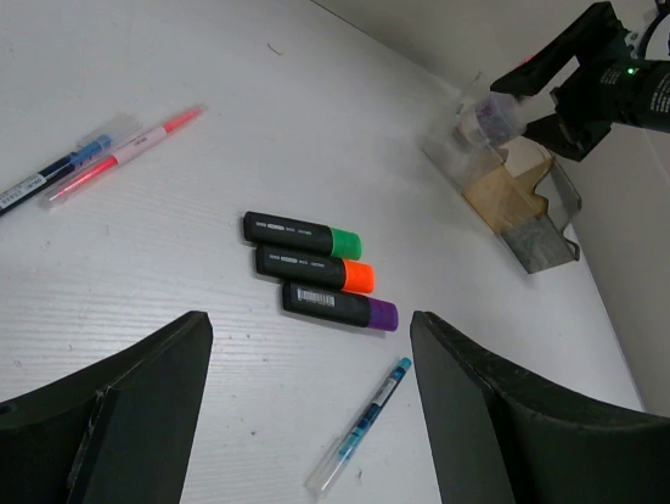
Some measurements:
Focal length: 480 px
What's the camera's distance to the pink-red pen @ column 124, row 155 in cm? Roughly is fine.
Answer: 31 centimeters
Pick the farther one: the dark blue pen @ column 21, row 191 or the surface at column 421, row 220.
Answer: The surface at column 421, row 220
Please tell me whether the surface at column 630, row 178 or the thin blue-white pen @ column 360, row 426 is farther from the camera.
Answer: The surface at column 630, row 178
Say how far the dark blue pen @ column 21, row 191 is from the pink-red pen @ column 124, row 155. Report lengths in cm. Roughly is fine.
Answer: 7 centimeters
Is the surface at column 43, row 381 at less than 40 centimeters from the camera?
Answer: Yep
